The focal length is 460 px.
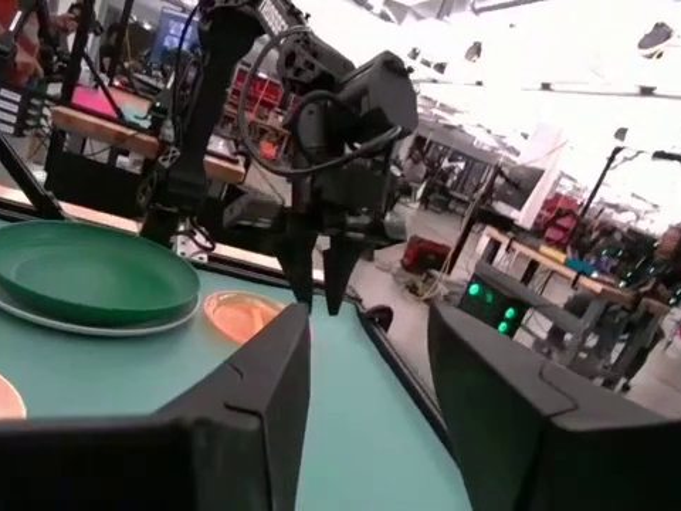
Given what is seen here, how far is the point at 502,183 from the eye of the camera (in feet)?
15.403

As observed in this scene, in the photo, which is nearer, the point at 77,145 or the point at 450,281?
the point at 77,145

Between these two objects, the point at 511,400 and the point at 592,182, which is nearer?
the point at 511,400

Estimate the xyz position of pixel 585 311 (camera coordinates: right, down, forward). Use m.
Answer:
(1.866, 0.428, 3.567)

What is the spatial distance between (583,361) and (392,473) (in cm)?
372.0

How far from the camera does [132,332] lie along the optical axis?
1.638ft

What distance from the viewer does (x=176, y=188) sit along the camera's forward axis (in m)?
0.684

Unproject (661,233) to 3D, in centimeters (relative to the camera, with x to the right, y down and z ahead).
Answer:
(257.1, -17.6, 375.2)

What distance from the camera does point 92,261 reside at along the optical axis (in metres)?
0.625

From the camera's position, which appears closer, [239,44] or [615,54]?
[239,44]

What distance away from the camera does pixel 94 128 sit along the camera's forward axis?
1.868m

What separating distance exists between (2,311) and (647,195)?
193.37 inches

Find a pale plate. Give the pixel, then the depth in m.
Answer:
(46, 322), 0.457 m

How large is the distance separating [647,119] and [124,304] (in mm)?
5240

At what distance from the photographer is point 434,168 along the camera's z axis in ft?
16.709

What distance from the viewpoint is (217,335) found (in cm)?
58.4

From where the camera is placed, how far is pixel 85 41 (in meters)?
1.878

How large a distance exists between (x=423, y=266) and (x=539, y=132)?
1.826m
